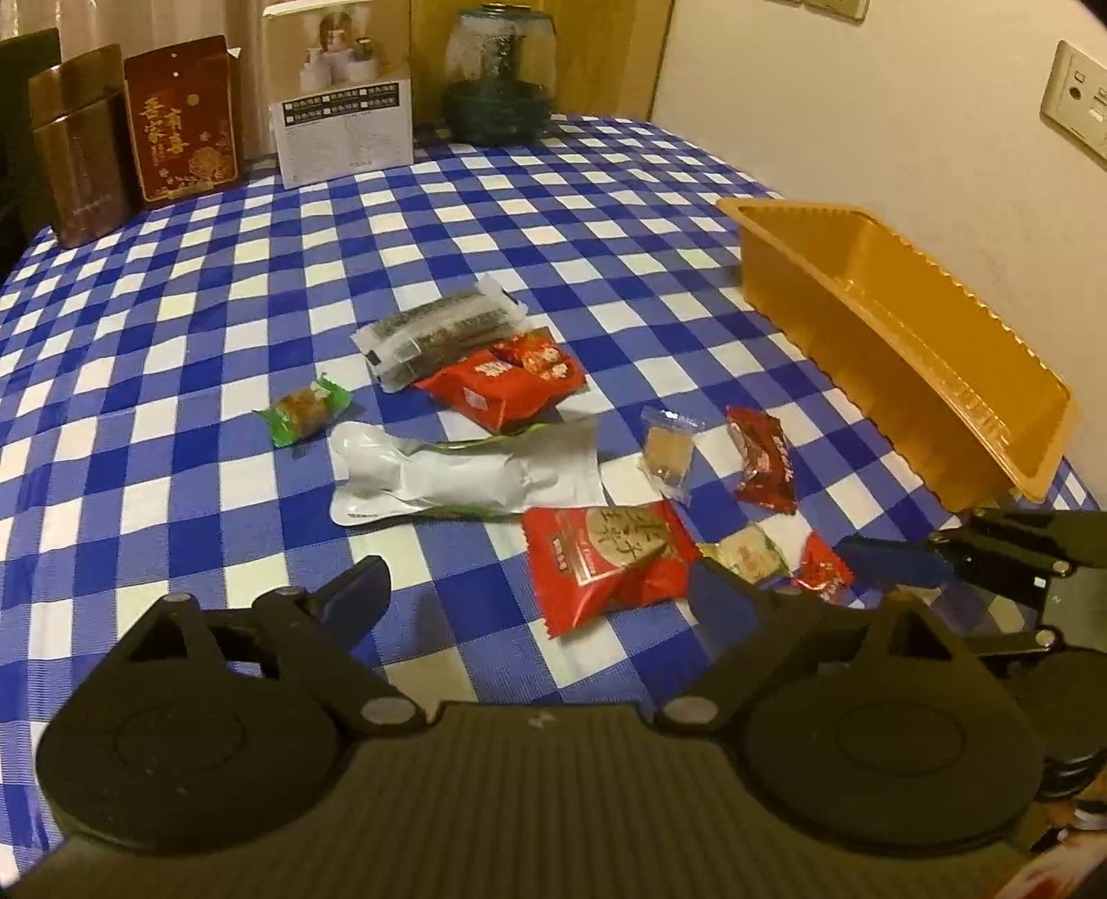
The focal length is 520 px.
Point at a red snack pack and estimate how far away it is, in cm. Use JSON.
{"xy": [597, 560], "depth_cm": 17.1}
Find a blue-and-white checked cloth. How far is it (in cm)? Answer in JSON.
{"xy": [144, 344], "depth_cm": 25.1}
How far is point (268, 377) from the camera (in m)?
0.246
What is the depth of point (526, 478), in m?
0.204
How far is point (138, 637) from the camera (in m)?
0.065
